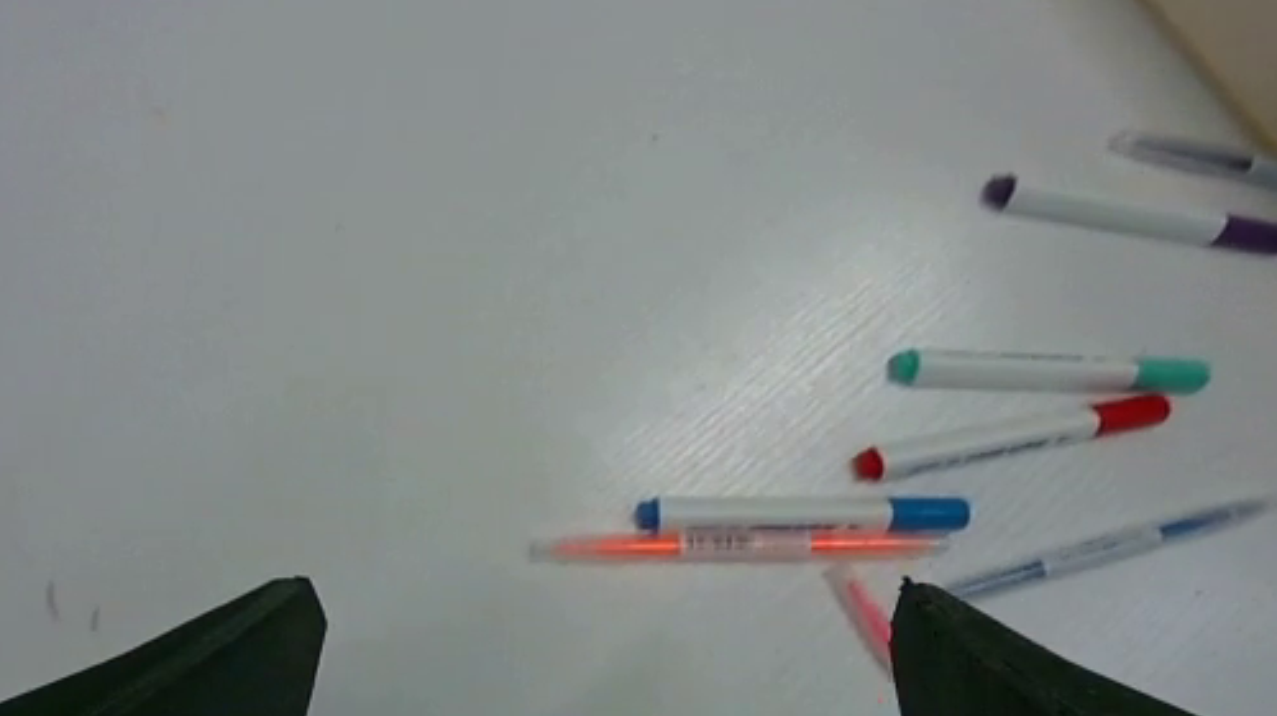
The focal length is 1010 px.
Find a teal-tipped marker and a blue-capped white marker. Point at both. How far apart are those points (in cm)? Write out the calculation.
Teal-tipped marker: pixel (925, 369), depth ≈ 37.8 cm
Blue-capped white marker: pixel (669, 515), depth ≈ 36.7 cm
Difference across the image ≈ 11.1 cm
Depth difference = 37.8 − 36.7 = 1.1 cm
Straight-line distance = √(difference across the image² + depth difference²) = √(11.1² + 1.1²) = 11.2 cm
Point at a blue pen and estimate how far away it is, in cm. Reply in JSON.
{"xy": [1140, 540], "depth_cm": 38.1}
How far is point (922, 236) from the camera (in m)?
0.386
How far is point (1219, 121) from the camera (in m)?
0.400
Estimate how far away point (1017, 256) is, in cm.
38.8
